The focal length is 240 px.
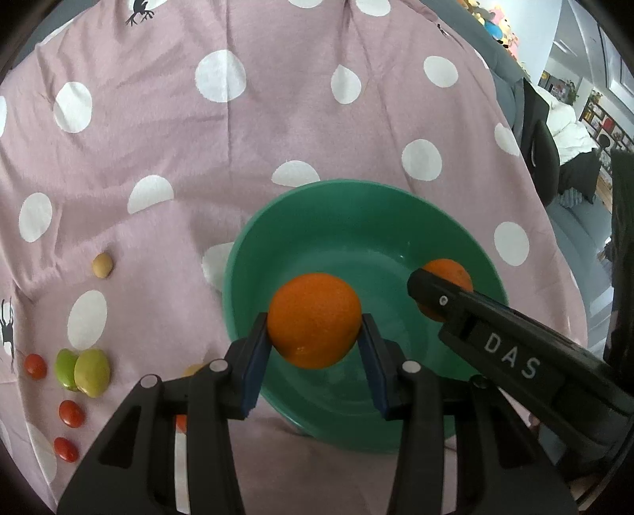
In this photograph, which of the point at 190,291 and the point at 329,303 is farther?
the point at 190,291

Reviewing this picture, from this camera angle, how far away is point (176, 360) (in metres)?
0.164

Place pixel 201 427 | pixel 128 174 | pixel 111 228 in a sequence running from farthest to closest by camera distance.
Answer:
pixel 128 174, pixel 111 228, pixel 201 427

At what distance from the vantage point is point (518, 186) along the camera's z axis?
0.285 m

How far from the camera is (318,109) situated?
0.320 m

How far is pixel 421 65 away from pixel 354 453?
1.672 feet

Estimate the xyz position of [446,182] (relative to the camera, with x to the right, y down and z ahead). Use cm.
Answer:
(19.6, -11.6, 32.0)

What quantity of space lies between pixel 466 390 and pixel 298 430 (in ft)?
0.333

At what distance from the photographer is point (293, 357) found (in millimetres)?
101

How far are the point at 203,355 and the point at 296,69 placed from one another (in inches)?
13.94

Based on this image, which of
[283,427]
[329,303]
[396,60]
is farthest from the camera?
[396,60]

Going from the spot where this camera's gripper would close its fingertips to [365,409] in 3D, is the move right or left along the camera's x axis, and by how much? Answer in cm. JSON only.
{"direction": "right", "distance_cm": 3.6}

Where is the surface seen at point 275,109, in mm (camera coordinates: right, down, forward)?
(-59, -208, 288)

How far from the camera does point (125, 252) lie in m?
0.212

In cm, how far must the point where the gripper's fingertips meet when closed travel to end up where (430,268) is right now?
7.7

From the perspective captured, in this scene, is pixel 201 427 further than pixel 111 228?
No

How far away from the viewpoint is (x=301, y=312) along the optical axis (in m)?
0.100

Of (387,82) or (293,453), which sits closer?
(293,453)

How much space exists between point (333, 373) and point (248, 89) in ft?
1.077

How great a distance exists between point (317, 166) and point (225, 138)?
0.140m

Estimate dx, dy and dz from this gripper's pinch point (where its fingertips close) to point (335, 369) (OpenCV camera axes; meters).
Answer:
(0.014, 0.051, 0.045)

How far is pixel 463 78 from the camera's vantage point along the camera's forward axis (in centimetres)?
29.0

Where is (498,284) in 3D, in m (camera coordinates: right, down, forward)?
(0.148, 0.020, 0.158)

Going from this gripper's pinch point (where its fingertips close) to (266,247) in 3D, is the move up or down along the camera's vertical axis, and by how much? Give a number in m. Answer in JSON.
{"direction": "up", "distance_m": 0.044}

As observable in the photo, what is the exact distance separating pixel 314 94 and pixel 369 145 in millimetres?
117

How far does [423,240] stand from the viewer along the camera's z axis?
22.2cm

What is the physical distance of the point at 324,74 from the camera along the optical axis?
0.930ft
